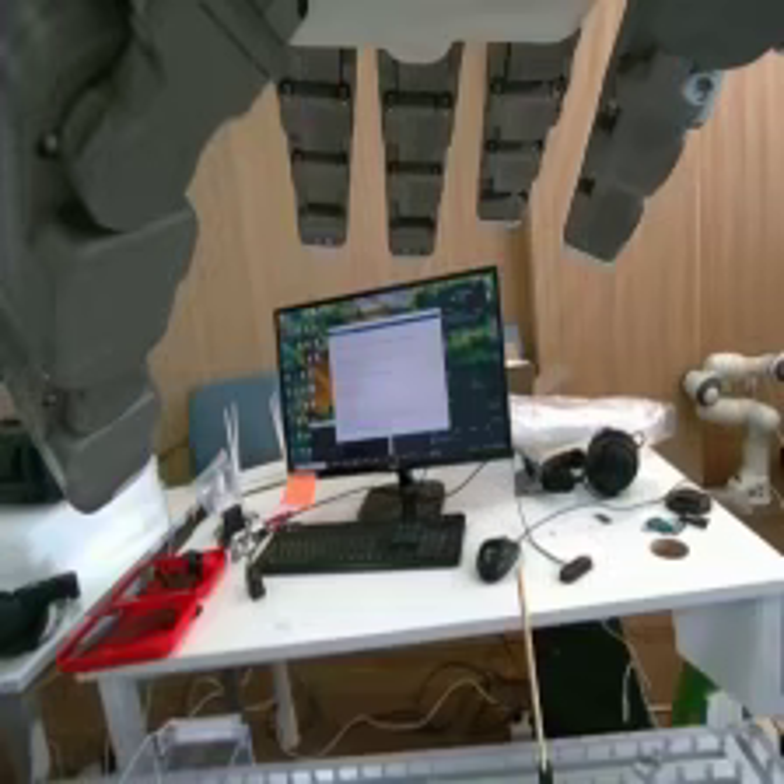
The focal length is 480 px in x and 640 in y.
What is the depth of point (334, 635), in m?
0.792
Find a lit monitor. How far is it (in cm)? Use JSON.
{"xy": [393, 383], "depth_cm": 112.8}
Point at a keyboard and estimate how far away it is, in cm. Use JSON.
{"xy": [365, 544], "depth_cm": 100.4}
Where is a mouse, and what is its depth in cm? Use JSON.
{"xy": [498, 558], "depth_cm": 85.1}
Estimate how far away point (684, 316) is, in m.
2.542
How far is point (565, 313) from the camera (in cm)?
254.4
